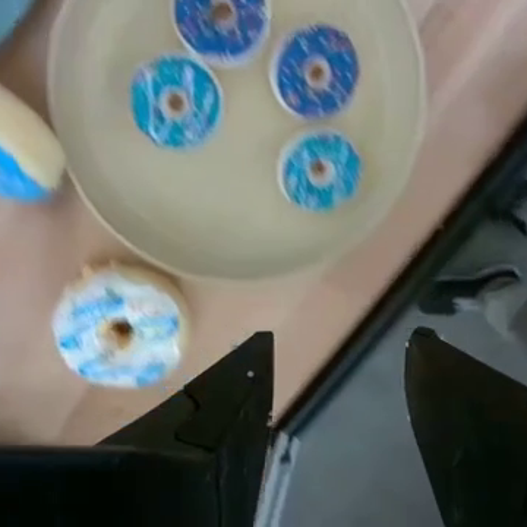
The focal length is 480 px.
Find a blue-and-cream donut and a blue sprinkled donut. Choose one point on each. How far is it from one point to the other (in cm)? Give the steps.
Blue-and-cream donut: at (177, 95), depth ≈ 24.5 cm
Blue sprinkled donut: at (314, 66), depth ≈ 25.0 cm
Difference across the image ≈ 7.3 cm
Depth difference = 25.0 − 24.5 = 0.5 cm
Distance = √(difference across the image² + depth difference²) = √(7.3² + 0.5²) = 7.3 cm
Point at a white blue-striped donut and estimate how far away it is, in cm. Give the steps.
Pixel: (119, 319)
Edges: (55, 317), (185, 337)
Span in the image = √((185 − 55)² + (337 − 317)²) = 132 px
Physical span ≈ 7.8 cm
Depth = focal length × physical span ÷ span in the image = 480 × 7.8 ÷ 132 = 28.4 cm
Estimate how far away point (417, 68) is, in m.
0.257
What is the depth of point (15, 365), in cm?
32.1
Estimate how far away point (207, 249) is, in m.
0.293
